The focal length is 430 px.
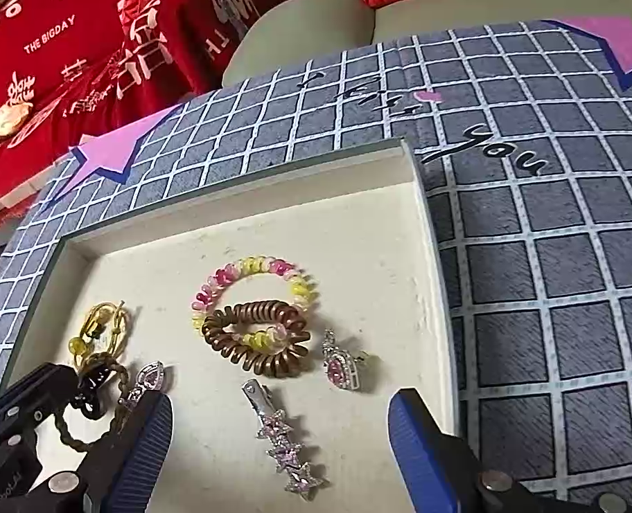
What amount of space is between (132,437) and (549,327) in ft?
0.588

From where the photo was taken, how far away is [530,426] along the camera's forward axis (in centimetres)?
15.4

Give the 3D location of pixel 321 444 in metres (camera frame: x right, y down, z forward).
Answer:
(0.003, 0.084, 0.179)

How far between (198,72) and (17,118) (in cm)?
107.8

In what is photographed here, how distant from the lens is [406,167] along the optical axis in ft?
0.821

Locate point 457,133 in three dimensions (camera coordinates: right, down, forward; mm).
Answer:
(100, -88, 281)

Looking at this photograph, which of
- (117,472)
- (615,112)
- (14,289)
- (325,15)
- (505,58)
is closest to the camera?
(117,472)

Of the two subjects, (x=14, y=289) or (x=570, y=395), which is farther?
(x=14, y=289)

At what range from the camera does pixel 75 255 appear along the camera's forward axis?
0.326 metres

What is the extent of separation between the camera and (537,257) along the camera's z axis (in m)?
0.203

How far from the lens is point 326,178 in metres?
0.265

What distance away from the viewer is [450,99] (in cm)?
30.8

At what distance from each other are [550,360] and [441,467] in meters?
0.120

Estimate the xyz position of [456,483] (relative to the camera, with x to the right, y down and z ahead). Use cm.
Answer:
(3.0, 4.5, 7.5)

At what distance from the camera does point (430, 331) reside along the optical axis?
7.78 inches

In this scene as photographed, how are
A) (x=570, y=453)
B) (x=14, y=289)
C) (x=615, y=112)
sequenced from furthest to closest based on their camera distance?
(x=14, y=289), (x=615, y=112), (x=570, y=453)

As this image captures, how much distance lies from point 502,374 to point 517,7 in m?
0.708

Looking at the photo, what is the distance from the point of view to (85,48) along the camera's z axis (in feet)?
4.274

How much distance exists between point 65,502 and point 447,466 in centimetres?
7.8

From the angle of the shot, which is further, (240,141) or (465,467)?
(240,141)

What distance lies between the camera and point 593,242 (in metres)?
0.196

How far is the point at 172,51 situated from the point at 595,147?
80.6 centimetres

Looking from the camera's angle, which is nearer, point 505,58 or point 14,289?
point 505,58
